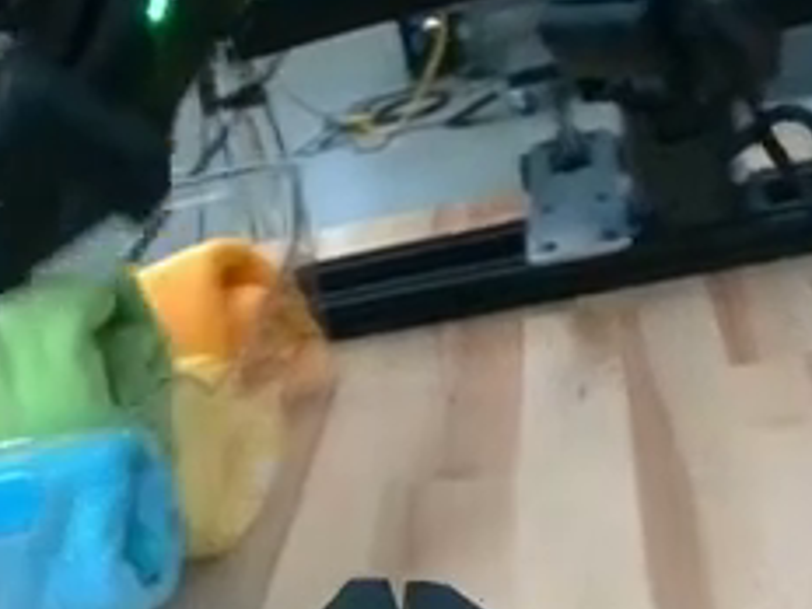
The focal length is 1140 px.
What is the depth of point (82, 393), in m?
0.389
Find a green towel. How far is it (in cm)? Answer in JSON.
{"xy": [29, 365], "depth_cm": 38.6}
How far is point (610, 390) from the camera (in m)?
0.488
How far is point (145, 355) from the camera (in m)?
0.398
